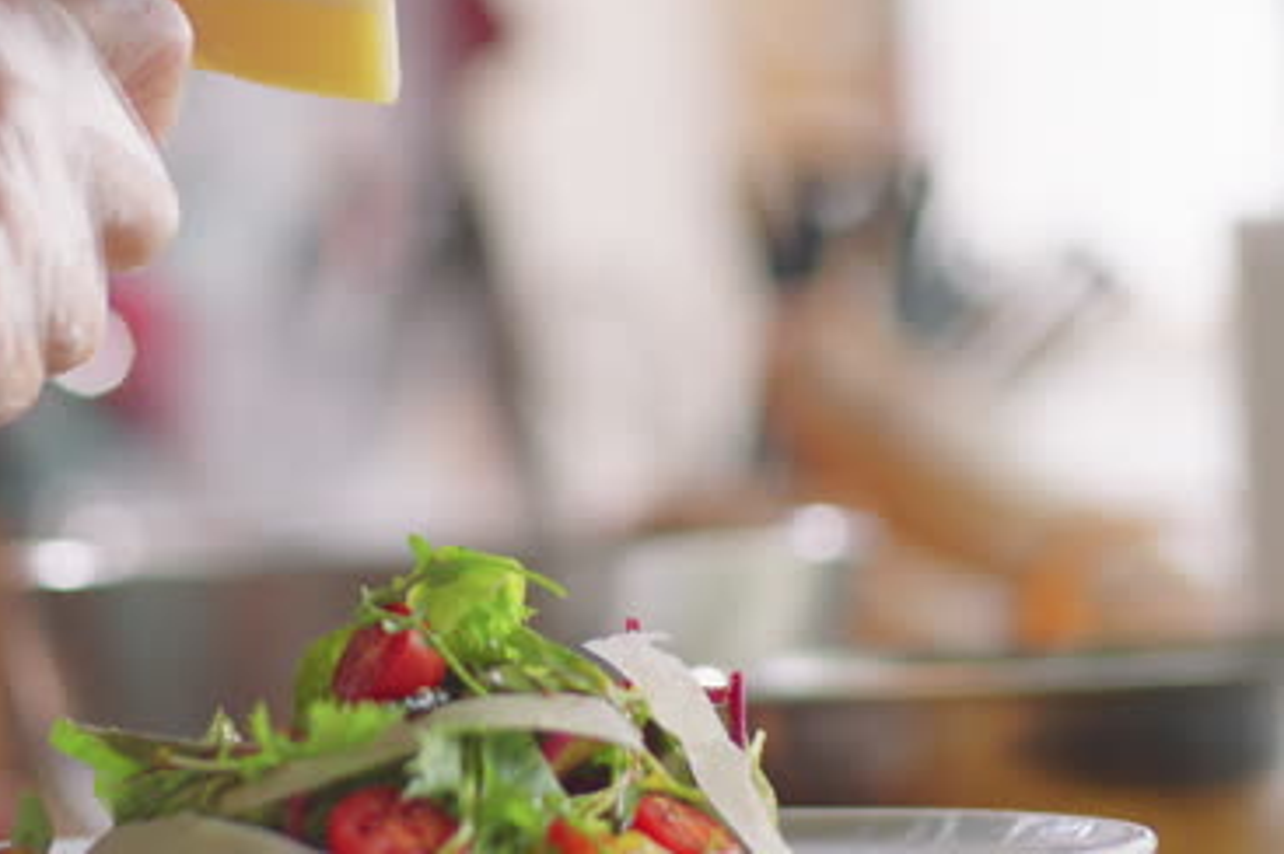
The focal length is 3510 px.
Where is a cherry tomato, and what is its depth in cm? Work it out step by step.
Pixel: (386, 666)
Edge pixels: (337, 673), (442, 659)
Apparent span = sqrt((442 - 337)^2 + (673 - 659)^2) = 106 px
Actual span ≈ 2.4 cm
Distance from the camera = focal length * actual span / apparent span = 3510 * 2.4 / 106 = 79.5 cm
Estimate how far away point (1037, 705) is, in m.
1.072
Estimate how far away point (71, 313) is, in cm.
84.6
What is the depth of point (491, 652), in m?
0.813
